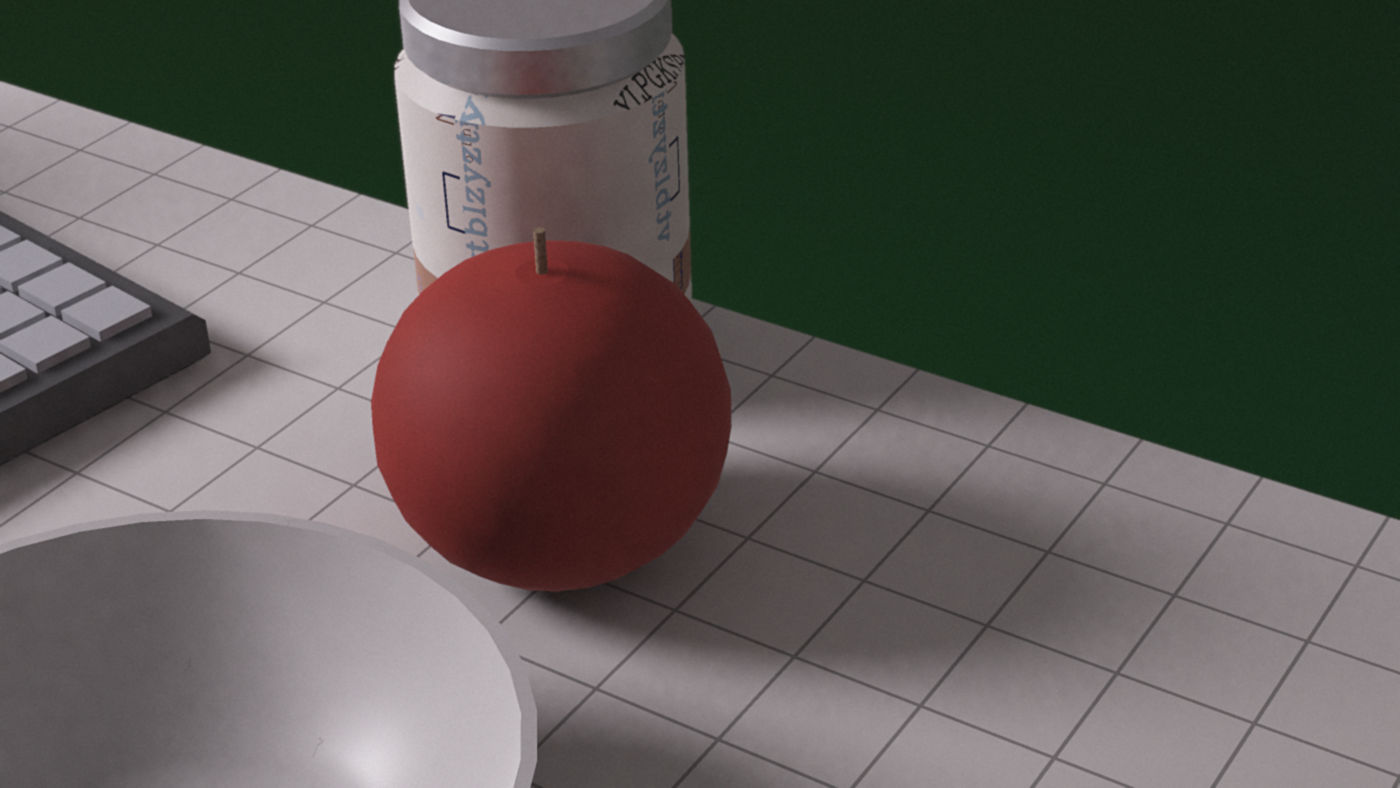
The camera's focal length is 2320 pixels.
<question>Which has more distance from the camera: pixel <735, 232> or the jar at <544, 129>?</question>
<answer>pixel <735, 232></answer>
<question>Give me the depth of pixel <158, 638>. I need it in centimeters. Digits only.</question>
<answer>48</answer>
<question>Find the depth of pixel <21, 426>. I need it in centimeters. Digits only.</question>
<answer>56</answer>
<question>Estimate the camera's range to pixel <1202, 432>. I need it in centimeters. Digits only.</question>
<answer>221</answer>
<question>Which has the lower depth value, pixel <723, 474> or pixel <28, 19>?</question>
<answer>pixel <723, 474></answer>
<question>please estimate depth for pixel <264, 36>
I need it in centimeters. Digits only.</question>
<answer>301</answer>
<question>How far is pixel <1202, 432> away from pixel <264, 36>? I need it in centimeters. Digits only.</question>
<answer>141</answer>
